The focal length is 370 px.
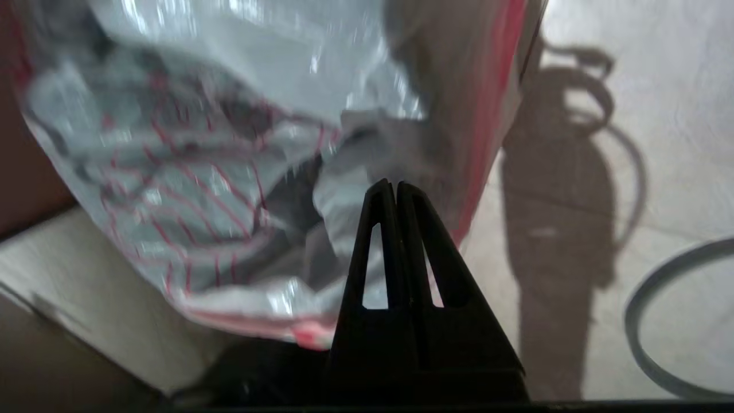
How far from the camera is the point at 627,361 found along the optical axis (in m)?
0.494

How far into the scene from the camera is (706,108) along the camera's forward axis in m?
0.339

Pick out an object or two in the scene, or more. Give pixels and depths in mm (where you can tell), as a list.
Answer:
- ring [666, 320]
- floor [660, 86]: 342 mm

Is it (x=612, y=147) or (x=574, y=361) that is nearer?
(x=612, y=147)

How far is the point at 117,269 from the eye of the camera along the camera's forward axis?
81.7 cm

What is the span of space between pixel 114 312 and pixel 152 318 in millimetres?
130

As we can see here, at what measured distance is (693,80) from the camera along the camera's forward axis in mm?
333

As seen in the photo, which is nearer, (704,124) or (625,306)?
(704,124)

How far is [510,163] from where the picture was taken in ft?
1.377

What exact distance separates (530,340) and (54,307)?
3.864 feet

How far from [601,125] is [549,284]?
21.1cm

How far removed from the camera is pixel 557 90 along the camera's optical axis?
37.2 cm

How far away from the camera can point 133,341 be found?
0.926 metres

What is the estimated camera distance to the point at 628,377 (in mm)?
506

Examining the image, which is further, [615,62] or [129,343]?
[129,343]

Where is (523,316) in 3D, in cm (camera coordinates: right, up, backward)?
(21.6, -15.0, -51.1)

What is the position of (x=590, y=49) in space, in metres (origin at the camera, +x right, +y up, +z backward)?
(0.211, 0.152, -0.347)

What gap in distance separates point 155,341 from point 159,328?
0.202 feet
